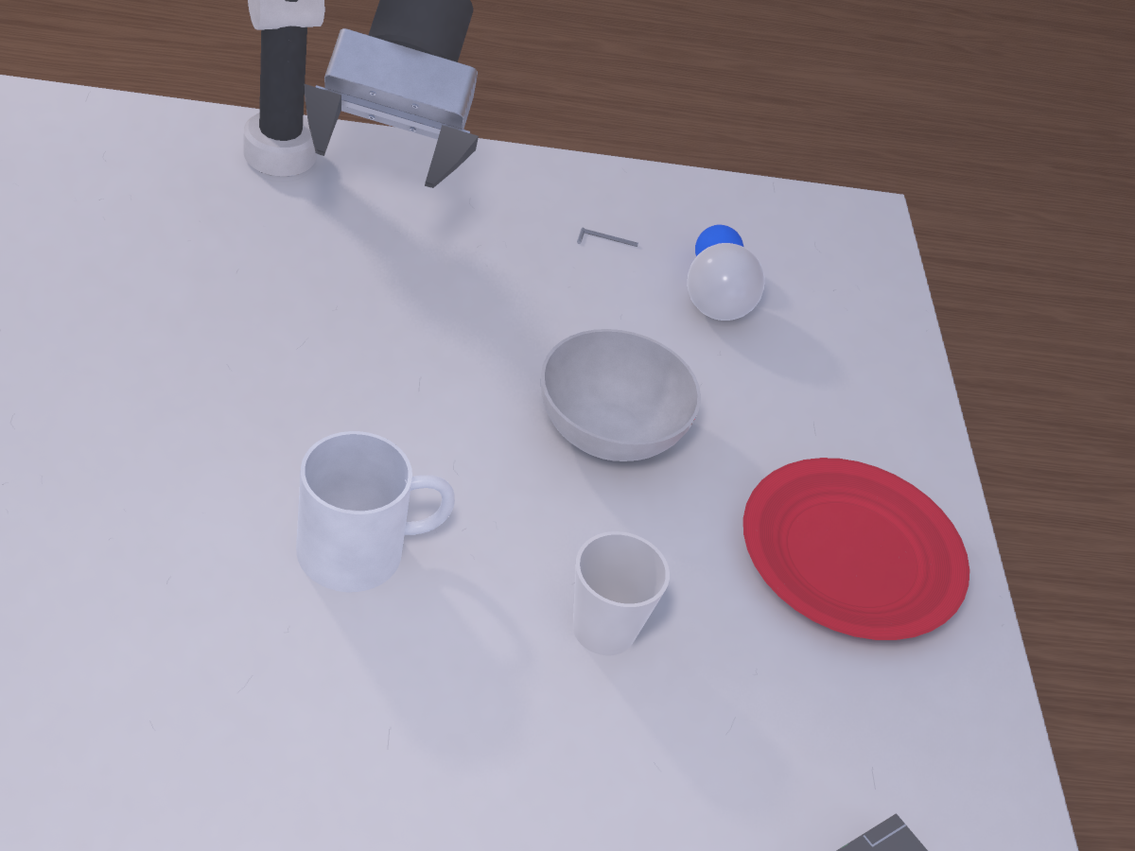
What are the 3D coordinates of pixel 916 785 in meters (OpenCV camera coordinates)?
(0.255, 0.263, 1.095)

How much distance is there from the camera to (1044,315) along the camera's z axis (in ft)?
8.501

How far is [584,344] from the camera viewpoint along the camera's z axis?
4.271 feet

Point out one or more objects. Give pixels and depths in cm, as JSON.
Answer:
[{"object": "hex key", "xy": [604, 236], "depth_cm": 147.3}, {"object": "ball", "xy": [725, 282], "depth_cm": 136.7}]

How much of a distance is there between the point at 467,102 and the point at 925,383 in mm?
523

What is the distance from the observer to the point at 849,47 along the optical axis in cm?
310.8

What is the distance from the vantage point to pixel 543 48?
9.555ft

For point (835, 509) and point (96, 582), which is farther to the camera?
point (835, 509)

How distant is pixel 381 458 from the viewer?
1132 mm

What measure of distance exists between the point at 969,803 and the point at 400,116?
674 mm

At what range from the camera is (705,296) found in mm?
1378

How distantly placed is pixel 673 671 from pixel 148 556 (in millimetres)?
403

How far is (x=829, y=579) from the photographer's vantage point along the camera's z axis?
1.213 m

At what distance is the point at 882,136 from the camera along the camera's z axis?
2.896m

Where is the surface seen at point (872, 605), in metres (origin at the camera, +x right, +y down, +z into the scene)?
(0.244, 0.144, 1.201)

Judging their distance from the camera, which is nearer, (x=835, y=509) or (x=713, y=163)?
(x=835, y=509)

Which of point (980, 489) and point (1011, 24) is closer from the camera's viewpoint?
point (980, 489)

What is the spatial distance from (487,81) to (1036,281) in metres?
1.064
